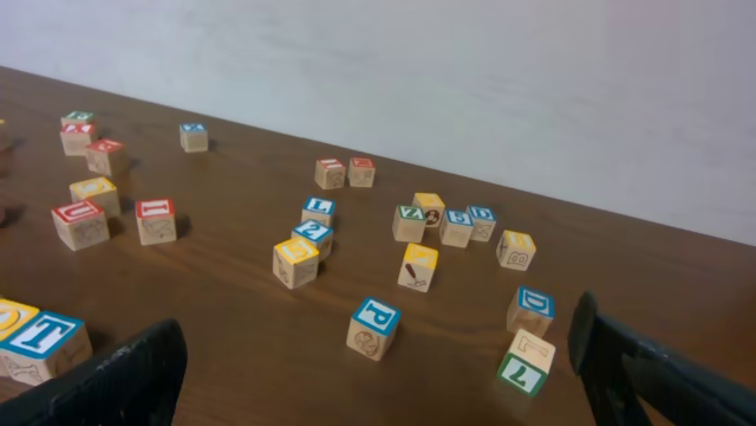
- If the arm adds an item to the left end of the row formed by the yellow block at (421, 255) and the baseball-face cube at (295, 253), which one does it go next to, the baseball-face cube at (295, 253) or the yellow block at (421, 255)?
- the baseball-face cube
- To bring the yellow block at (421, 255) into the middle of the view after focusing on the baseball-face cube at (295, 253), should I tell the operator to pan left or right?
- right
